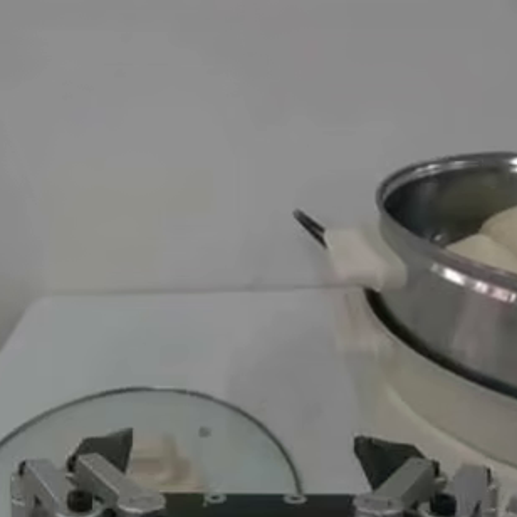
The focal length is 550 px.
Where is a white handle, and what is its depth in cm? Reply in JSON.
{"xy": [368, 264], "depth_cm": 38.8}
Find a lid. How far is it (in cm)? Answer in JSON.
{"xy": [207, 449], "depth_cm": 50.0}
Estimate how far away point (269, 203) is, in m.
0.695
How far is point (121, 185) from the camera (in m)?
0.683
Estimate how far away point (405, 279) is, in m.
0.377
